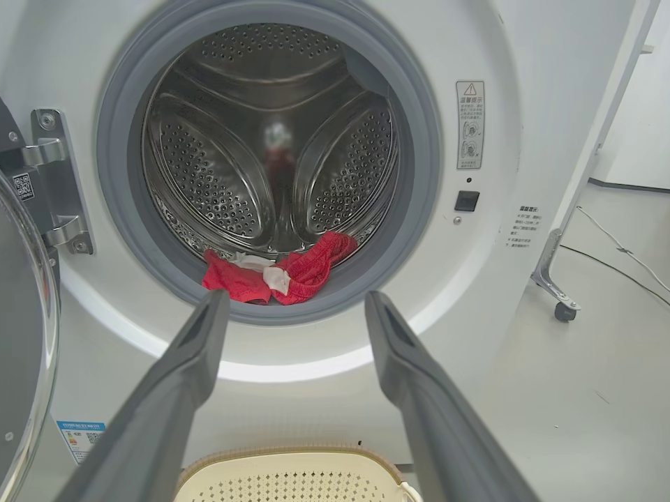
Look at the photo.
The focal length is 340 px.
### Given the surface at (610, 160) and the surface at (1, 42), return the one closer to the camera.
the surface at (1, 42)

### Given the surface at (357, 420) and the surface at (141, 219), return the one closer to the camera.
the surface at (141, 219)

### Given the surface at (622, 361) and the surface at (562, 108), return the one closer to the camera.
the surface at (562, 108)

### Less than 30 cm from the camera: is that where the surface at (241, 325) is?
no

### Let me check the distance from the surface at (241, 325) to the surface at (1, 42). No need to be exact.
34 cm

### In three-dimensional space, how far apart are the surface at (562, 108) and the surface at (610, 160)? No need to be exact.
310 cm

